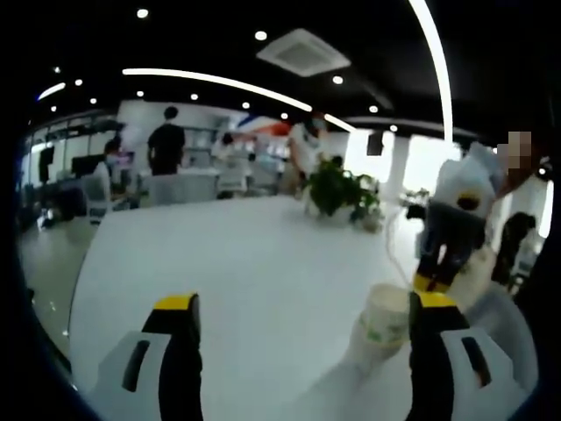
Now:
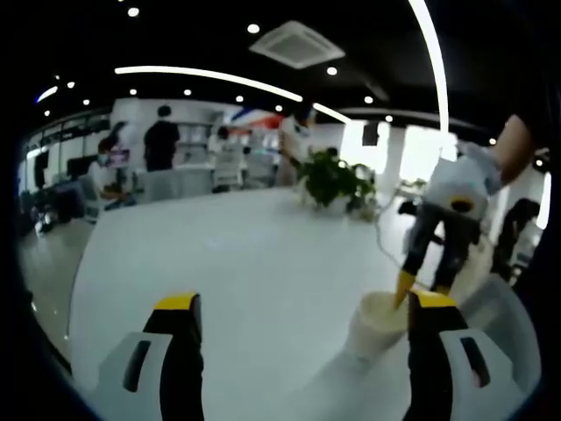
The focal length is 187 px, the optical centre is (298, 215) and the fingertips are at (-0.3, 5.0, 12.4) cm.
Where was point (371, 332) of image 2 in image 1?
[372, 340]
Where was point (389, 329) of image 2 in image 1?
[391, 338]
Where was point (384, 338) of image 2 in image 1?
[385, 347]
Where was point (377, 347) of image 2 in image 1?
[378, 357]
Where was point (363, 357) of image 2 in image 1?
[363, 368]
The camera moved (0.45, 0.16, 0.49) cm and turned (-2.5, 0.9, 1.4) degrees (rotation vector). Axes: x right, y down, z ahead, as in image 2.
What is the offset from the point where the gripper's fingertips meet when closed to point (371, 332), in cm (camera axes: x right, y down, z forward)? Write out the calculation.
Same point in image 1: (372, 340)
Lens distortion: too large to triangulate
Depth ≈ 16.6 cm
Right of the camera ≈ 8.0 cm
Down from the camera ≈ 12.9 cm
Offset = (right, down, depth) - fingertips = (8.0, 12.9, 16.6) - (-0.3, 5.0, 12.4) = (8.3, 7.9, 4.2) cm
Would the fingertips close on that exact spot? no
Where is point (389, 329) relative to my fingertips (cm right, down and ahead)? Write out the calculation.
Same point in image 1: (391, 338)
Lens distortion: too large to triangulate
Depth ≈ 15.7 cm
Right of the camera ≈ 9.9 cm
Down from the camera ≈ 12.3 cm
Offset = (right, down, depth) - fingertips = (9.9, 12.3, 15.7) - (-0.3, 5.0, 12.4) = (10.2, 7.3, 3.3) cm
Would the fingertips close on that exact spot? no
